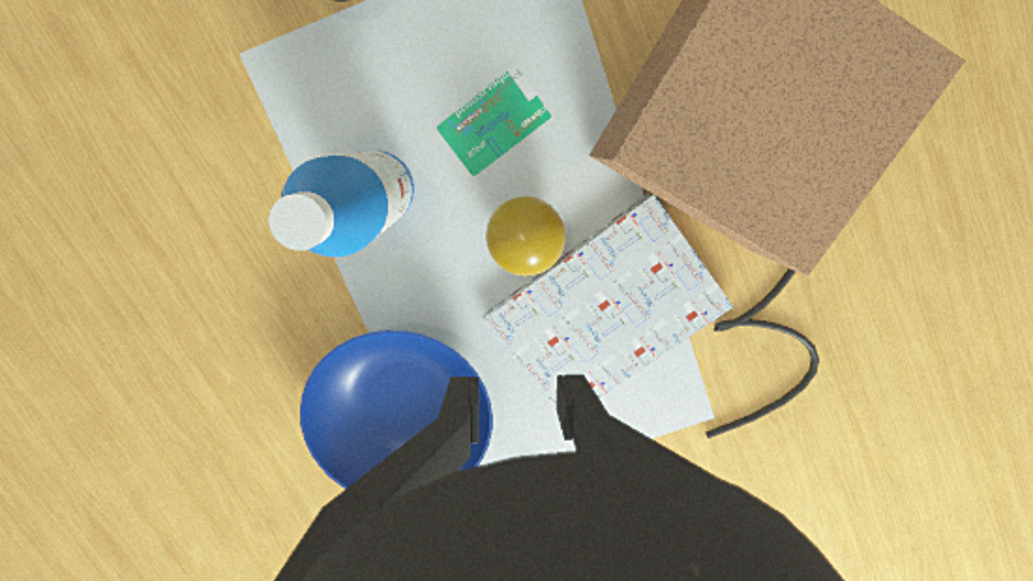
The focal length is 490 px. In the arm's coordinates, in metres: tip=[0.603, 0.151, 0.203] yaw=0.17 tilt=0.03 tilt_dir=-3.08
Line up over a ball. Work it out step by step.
Ball: pixel (525, 235)
Where the gripper would land: (503, 231)
Error right in the picture ~ 0.017 m
Error up in the picture ~ -0.002 m
Picture right, in the arm's axes = (cos(yaw), sin(yaw)) = (cos(0.17), sin(0.17)) = (0.986, 0.169)
Picture up, in the arm's axes = (-sin(yaw), cos(yaw)) = (-0.169, 0.986)
Move = error right * picture right + error up * picture up = 0.017 * (0.986, 0.169) + (-0.002) * (-0.169, 0.986) = (0.017, 0.001) m
Target = tip + move = (0.603, 0.151) + (0.017, 0.001) = (0.620, 0.152) m
Distance to move = sqrt(0.017**2 + 0.001**2) = 0.017 m
Lined up before moving (within 0.02 m)? 0.017 < 0.02, so yes
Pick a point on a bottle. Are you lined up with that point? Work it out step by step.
Bottle: pixel (342, 203)
Where the gripper would land: (503, 231)
Error right in the picture ~ -0.095 m
Error up in the picture ~ 0.036 m
Picture right, in the arm's axes = (cos(yaw), sin(yaw)) = (cos(0.17), sin(0.17)) = (0.986, 0.169)
Picture up, in the arm's axes = (-sin(yaw), cos(yaw)) = (-0.169, 0.986)
Move = error right * picture right + error up * picture up = -0.095 * (0.986, 0.169) + 0.036 * (-0.169, 0.986) = (-0.100, 0.019) m
Target = tip + move = (0.603, 0.151) + (-0.100, 0.019) = (0.503, 0.170) m
Distance to move = sqrt((-0.100)**2 + 0.019**2) = 0.102 m
Lined up (within 0.02 m)? 0.102 >= 0.02, so no
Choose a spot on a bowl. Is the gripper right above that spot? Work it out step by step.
Bowl: pixel (381, 400)
Where the gripper would land: (503, 231)
Error right in the picture ~ -0.118 m
Error up in the picture ~ -0.175 m
Picture right, in the arm's axes = (cos(yaw), sin(yaw)) = (cos(0.17), sin(0.17)) = (0.986, 0.169)
Picture up, in the arm's axes = (-sin(yaw), cos(yaw)) = (-0.169, 0.986)
Move = error right * picture right + error up * picture up = -0.118 * (0.986, 0.169) + (-0.175) * (-0.169, 0.986) = (-0.087, -0.192) m
Target = tip + move = (0.603, 0.151) + (-0.087, -0.192) = (0.516, -0.041) m
Distance to move = sqrt((-0.087)**2 + (-0.192)**2) = 0.211 m
Lined up (within 0.02 m)? 0.211 >= 0.02, so no
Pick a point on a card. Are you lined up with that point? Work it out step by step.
Card: pixel (494, 120)
Where the gripper would land: (503, 231)
Error right in the picture ~ -0.008 m
Error up in the picture ~ 0.086 m
Picture right, in the arm's axes = (cos(yaw), sin(yaw)) = (cos(0.17), sin(0.17)) = (0.986, 0.169)
Picture up, in the arm's axes = (-sin(yaw), cos(yaw)) = (-0.169, 0.986)
Move = error right * picture right + error up * picture up = -0.008 * (0.986, 0.169) + 0.086 * (-0.169, 0.986) = (-0.022, 0.083) m
Target = tip + move = (0.603, 0.151) + (-0.022, 0.083) = (0.581, 0.234) m
Distance to move = sqrt((-0.022)**2 + 0.083**2) = 0.086 m
Lined up (within 0.02 m)? 0.086 >= 0.02, so no
